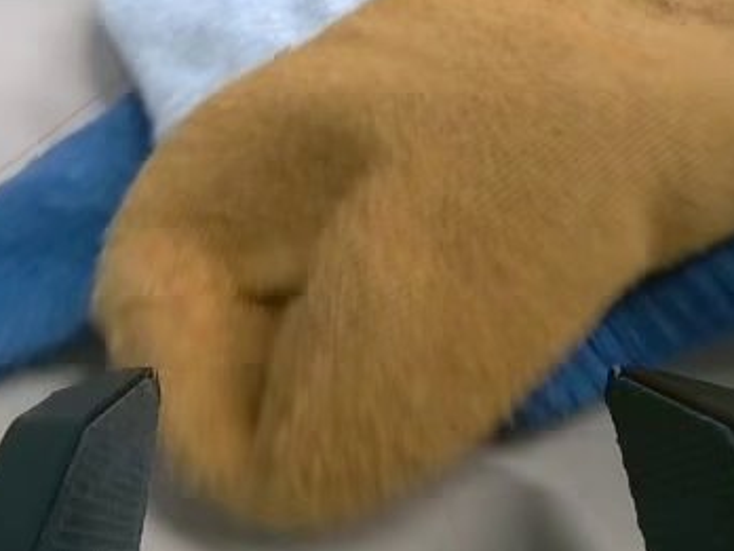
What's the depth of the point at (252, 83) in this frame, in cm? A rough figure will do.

12 cm

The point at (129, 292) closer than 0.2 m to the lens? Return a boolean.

true

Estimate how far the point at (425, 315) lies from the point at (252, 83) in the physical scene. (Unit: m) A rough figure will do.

0.05 m

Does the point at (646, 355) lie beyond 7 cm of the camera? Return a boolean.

true

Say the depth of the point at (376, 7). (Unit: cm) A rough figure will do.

14 cm

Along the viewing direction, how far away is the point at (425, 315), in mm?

100 mm

